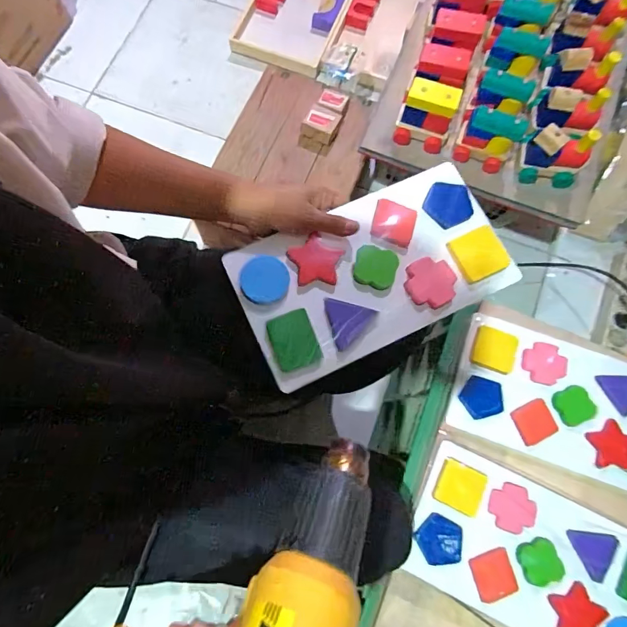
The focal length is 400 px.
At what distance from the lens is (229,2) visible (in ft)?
3.73

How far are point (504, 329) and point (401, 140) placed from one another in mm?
393

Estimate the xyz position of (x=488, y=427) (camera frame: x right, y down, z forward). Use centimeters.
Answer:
(22.4, 14.7, 54.4)

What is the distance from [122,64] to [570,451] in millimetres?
1332

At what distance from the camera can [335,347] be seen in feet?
1.40

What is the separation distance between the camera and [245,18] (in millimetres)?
1108

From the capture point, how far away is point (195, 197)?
0.40 meters

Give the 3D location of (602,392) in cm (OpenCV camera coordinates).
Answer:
(37.8, 10.3, 56.5)

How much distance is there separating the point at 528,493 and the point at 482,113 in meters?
0.56

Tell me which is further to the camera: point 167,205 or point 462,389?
point 462,389

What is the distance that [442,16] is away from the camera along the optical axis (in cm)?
74.7

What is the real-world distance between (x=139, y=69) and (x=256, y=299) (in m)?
1.02

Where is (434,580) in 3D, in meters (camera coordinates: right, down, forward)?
(0.141, 0.316, 0.494)

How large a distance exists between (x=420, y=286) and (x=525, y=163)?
423 mm

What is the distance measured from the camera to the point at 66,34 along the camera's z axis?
40.92 inches

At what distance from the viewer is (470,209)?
18.67 inches

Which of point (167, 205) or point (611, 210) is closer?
point (167, 205)

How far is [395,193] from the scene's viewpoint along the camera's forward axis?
1.529ft

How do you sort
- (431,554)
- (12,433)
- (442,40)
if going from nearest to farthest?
(12,433)
(431,554)
(442,40)

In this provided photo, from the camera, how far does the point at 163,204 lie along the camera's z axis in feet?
1.31

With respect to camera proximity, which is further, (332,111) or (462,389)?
(332,111)

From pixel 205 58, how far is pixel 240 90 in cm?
15.7

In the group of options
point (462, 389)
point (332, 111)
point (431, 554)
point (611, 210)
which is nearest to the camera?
point (431, 554)
